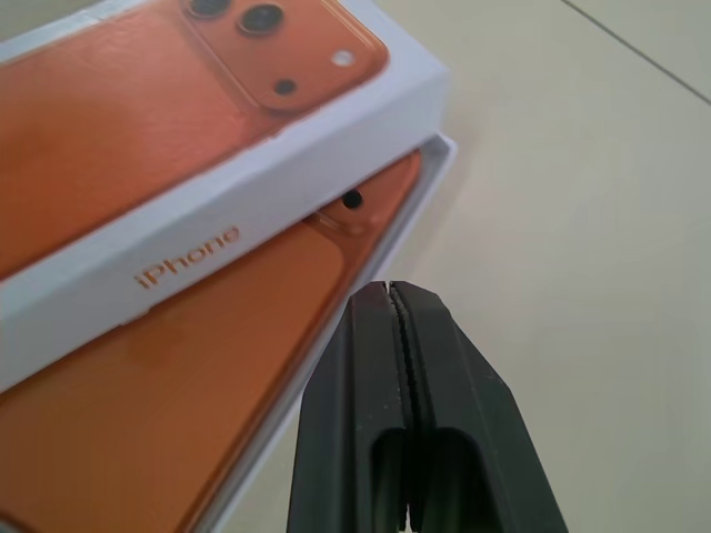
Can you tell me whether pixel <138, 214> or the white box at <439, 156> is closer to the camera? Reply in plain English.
Pixel <138, 214> is the nearer one.
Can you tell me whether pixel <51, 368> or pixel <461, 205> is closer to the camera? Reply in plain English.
Pixel <51, 368> is the nearer one.
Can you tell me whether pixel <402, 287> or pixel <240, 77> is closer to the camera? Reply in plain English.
Pixel <402, 287> is the nearer one.
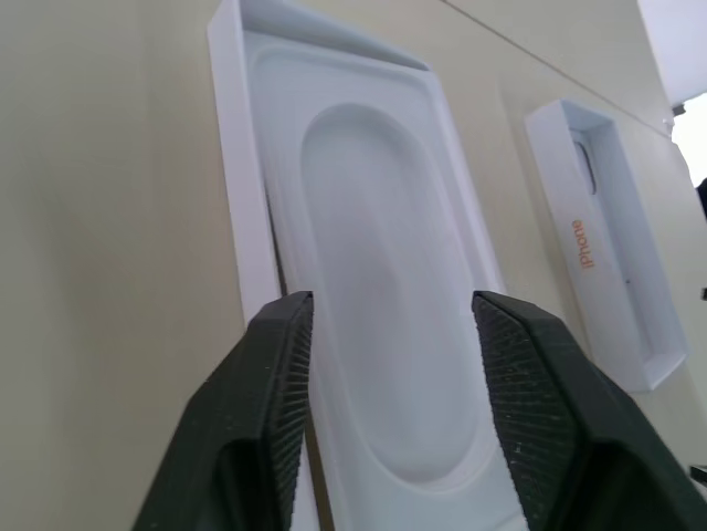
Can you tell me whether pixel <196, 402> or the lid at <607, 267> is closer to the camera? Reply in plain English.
Pixel <196, 402> is the nearer one.
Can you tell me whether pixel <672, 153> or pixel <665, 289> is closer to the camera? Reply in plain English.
Pixel <665, 289> is the nearer one.
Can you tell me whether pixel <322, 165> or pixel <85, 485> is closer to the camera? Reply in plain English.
Pixel <85, 485> is the nearer one.
